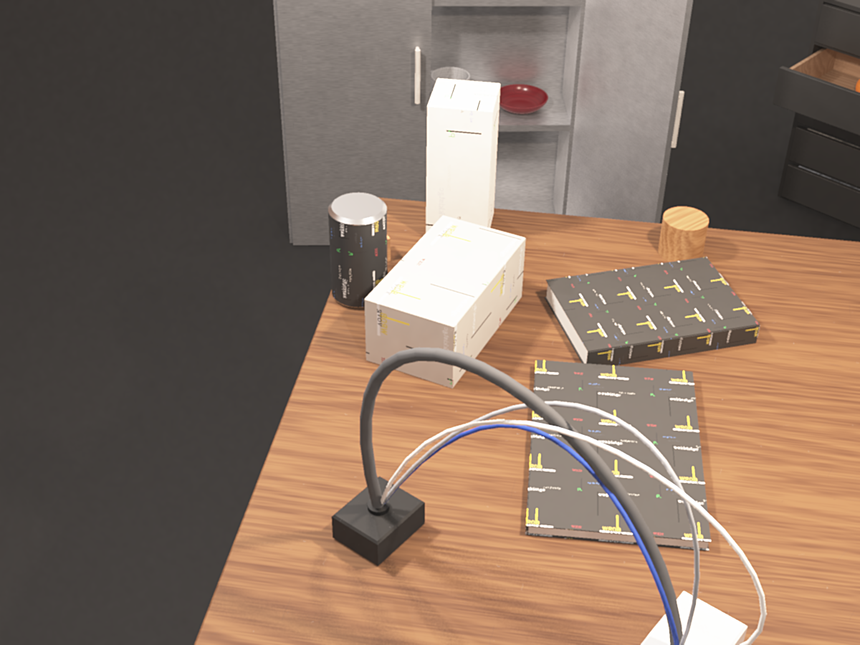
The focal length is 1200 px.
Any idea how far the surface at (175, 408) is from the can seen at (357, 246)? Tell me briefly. 1.15 meters or so.
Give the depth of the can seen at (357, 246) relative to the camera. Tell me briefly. The can seen at (357, 246) sits about 1.34 meters away.
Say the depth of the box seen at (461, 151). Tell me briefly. Around 1.44 meters.
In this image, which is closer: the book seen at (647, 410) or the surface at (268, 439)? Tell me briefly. The book seen at (647, 410) is closest.
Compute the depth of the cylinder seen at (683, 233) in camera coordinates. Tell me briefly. Looks like 1.46 meters.
